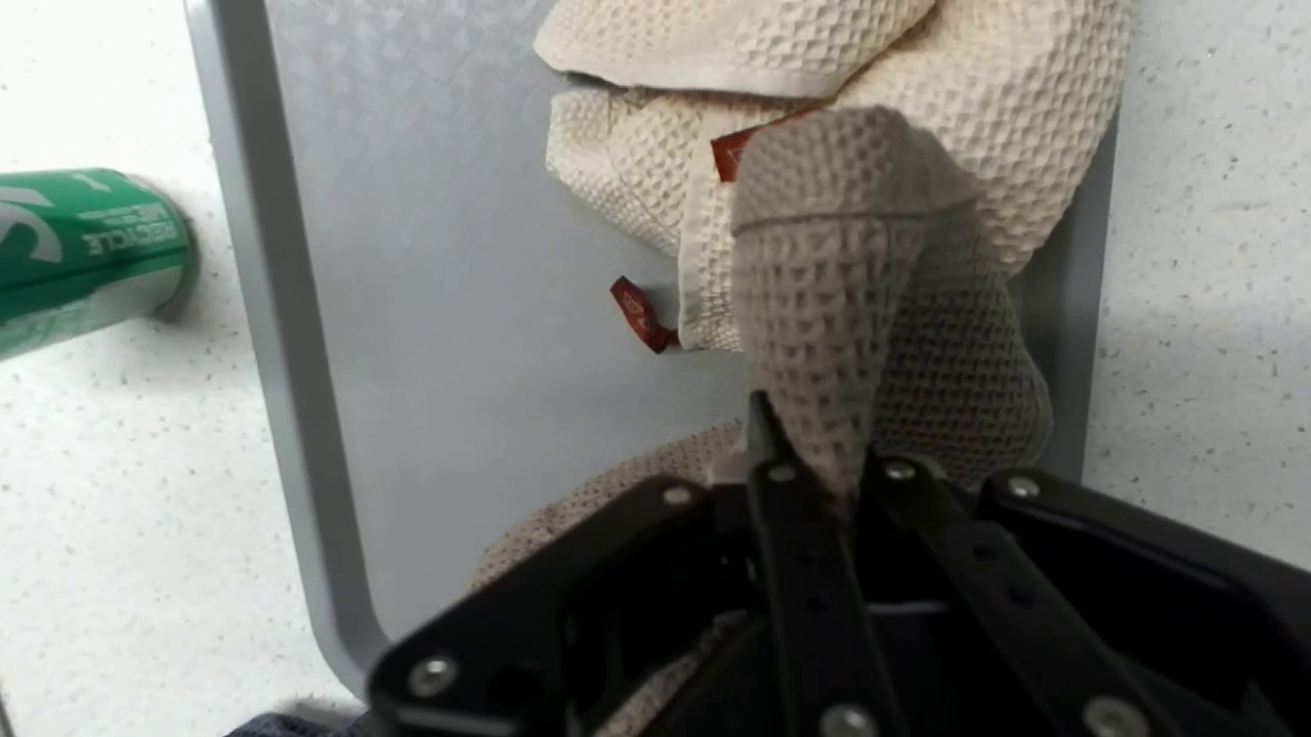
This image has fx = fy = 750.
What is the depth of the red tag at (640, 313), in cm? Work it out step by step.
True span ≈ 3.1 cm
Endpoints: (615, 282), (667, 347)
Span in the image = √((667 − 615)² + (347 − 282)²) = 83 px
Depth = focal length × true span ÷ span in the image = 750 × 3.1 ÷ 83 = 28.0 cm
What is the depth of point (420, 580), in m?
0.323
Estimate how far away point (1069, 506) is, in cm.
11.4
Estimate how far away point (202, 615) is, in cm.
34.0
